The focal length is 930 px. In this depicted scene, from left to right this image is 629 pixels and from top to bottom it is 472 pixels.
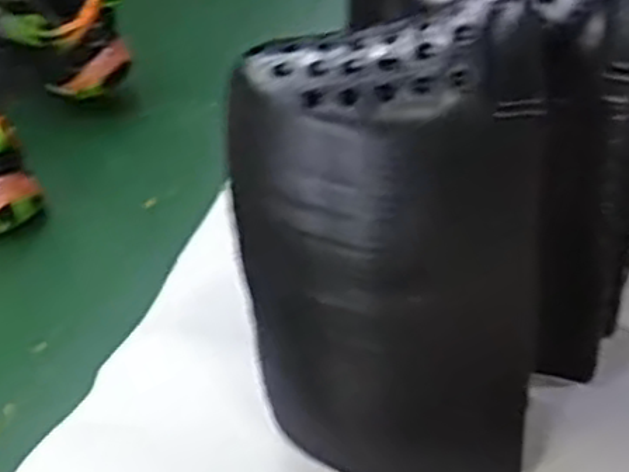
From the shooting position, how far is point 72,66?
2.925 feet

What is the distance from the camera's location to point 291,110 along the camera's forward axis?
16.58 inches

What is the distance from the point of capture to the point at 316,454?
0.534m

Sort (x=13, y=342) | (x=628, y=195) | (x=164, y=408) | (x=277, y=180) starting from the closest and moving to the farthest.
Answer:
(x=277, y=180) → (x=628, y=195) → (x=164, y=408) → (x=13, y=342)

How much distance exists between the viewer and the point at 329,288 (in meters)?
0.458

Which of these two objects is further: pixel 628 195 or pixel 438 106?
pixel 628 195

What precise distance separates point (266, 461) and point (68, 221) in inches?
14.26

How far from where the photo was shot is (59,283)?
76.5 centimetres

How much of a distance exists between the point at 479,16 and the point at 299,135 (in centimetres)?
9.3

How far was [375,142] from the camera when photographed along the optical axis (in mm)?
417

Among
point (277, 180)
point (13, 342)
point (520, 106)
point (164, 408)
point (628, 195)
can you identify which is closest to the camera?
point (520, 106)

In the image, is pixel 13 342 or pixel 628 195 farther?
pixel 13 342

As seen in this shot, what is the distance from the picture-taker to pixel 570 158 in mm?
434

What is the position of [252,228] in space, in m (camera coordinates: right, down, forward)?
(-0.031, -0.003, 0.465)

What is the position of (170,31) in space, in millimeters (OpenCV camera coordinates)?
(-235, -332, 1568)

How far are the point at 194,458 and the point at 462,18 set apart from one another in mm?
302

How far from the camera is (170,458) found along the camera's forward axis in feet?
1.815

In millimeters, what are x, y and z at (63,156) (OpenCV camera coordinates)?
(-244, -76, 925)

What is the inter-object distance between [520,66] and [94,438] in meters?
0.332

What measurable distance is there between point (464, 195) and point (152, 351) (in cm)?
25.1

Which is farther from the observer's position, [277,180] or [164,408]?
[164,408]

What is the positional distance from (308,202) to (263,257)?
0.048m

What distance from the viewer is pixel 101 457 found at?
0.550 m
